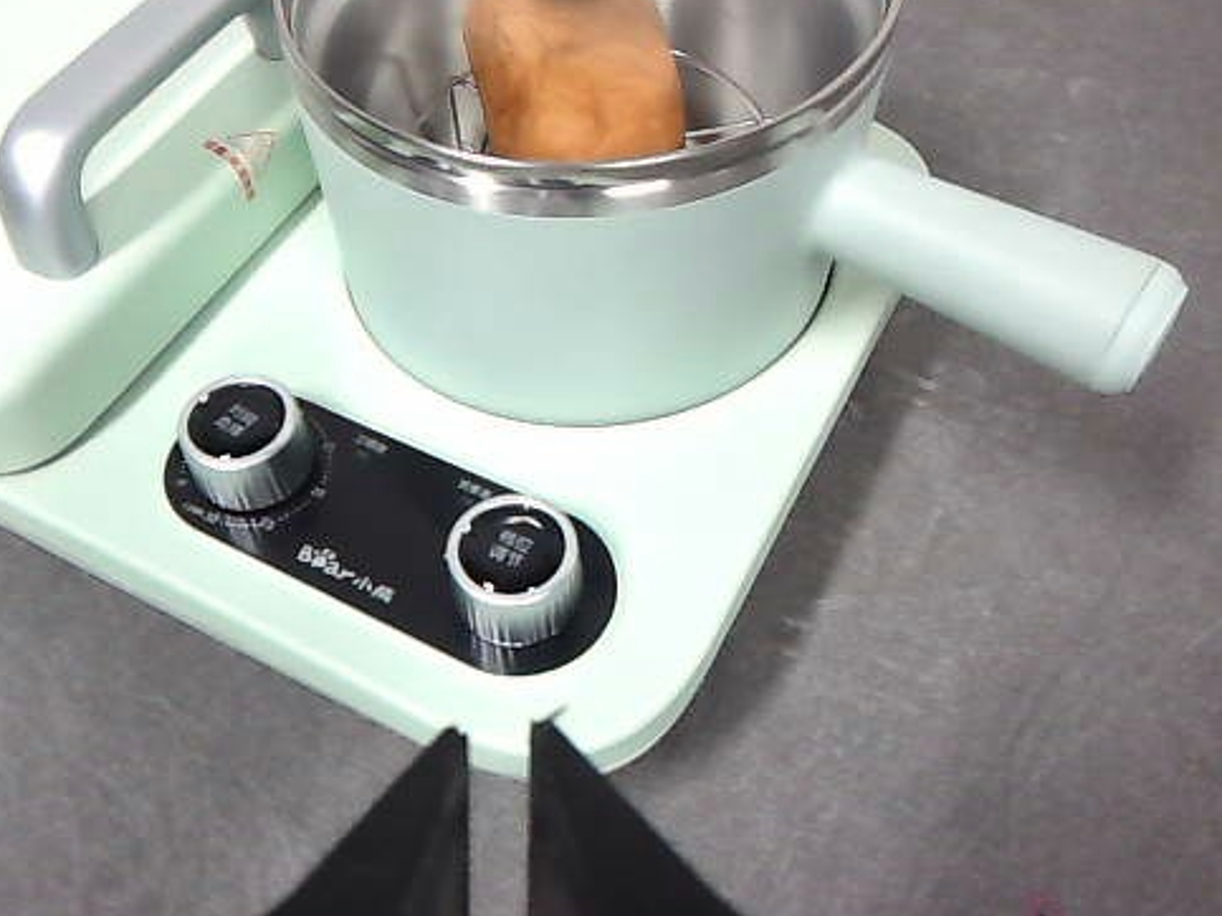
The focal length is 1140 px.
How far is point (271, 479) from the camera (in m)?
0.304
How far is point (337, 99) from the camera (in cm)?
26.7
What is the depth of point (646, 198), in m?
0.256
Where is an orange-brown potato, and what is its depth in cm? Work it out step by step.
Location: (578, 77)
Edges: (471, 60), (671, 60)
Size in the image = 671 - 471 = 200 px
True size ≈ 5.5 cm
Depth = focal length · true size / size in the image = 1140 · 5.5 / 200 = 31.4 cm
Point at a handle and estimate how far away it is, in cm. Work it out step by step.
Location: (1076, 302)
Edges: (836, 179), (1159, 341)
Size in the image = √((1159 - 836)² + (341 - 179)²) = 361 px
True size ≈ 8.1 cm
Depth = focal length · true size / size in the image = 1140 · 8.1 / 361 = 25.6 cm
